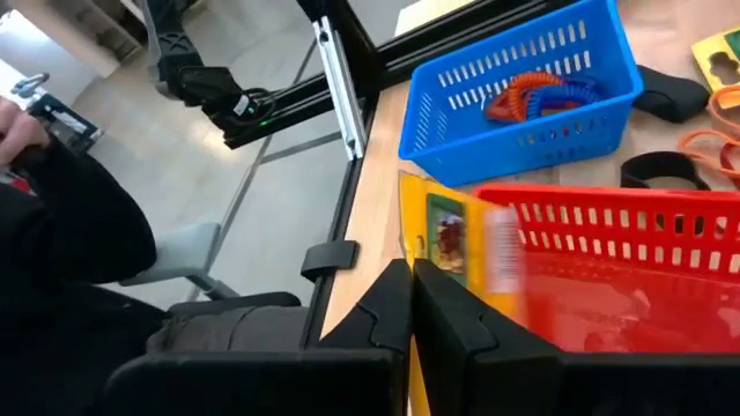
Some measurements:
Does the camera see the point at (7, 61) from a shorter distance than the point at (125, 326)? no
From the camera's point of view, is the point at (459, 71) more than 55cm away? no
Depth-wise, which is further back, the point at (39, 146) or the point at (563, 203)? point at (39, 146)
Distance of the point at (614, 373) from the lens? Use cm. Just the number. 3.5
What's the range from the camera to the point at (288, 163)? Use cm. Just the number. 219.8
